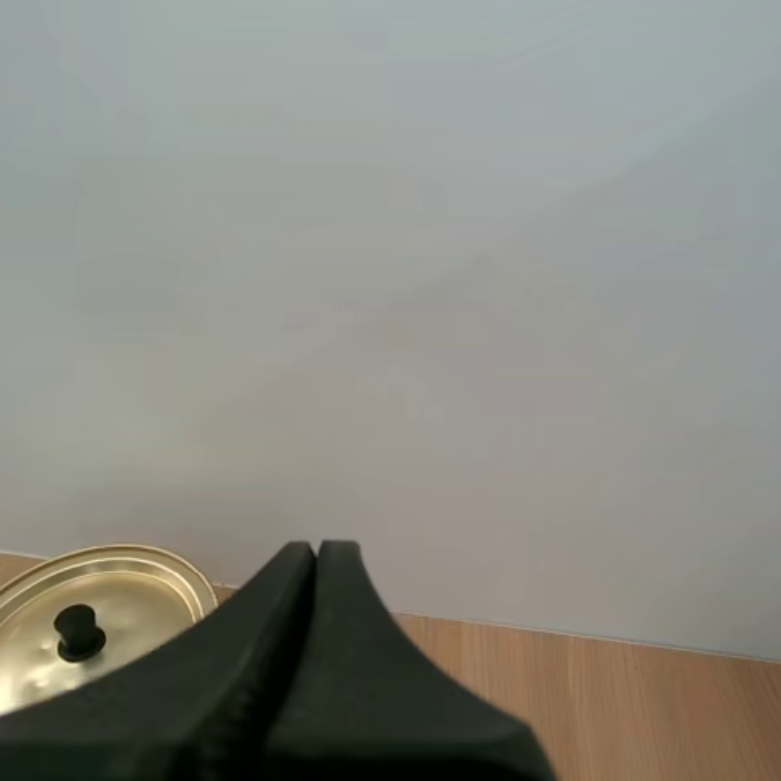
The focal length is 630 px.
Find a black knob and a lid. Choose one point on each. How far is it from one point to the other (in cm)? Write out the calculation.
Black knob: pixel (82, 641), depth ≈ 38.3 cm
Lid: pixel (88, 610), depth ≈ 38.7 cm
Offset across the image ≈ 1.8 cm
Depth offset = 38.7 − 38.3 = 0.4 cm
Straight-line distance = √(offset across the image² + depth offset²) = √(1.8² + 0.4²) = 1.8 cm
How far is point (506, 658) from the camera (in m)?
0.486
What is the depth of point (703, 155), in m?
0.303
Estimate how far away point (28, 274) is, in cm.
38.8
